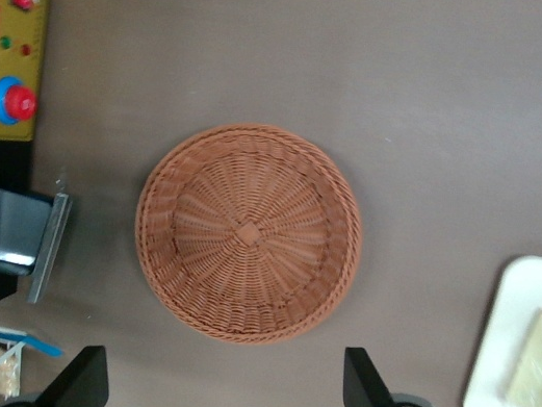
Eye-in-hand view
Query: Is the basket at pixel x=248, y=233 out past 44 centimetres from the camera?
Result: yes
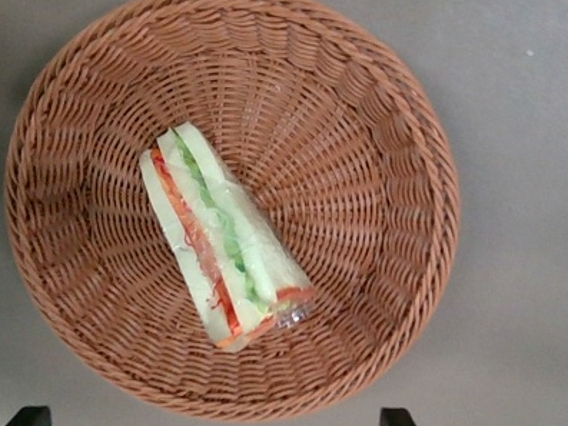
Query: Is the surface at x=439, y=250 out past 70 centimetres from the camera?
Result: no
